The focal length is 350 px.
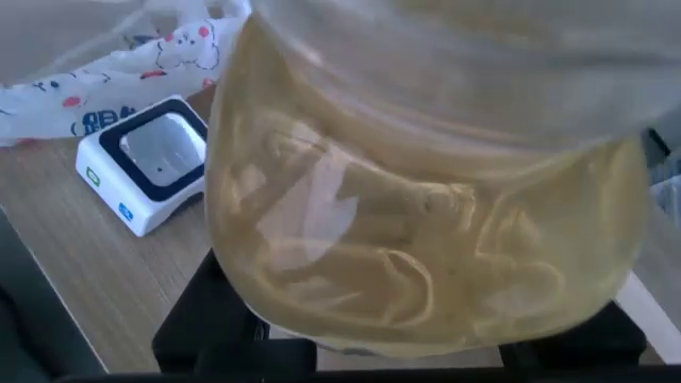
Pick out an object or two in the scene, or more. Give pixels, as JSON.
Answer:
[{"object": "white barcode scanner", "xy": [154, 160]}]

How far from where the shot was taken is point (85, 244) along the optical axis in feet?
0.921

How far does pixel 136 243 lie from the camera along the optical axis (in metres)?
0.300

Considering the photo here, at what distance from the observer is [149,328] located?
0.277 meters

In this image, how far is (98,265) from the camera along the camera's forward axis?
277mm

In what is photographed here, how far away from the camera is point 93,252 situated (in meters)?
0.280
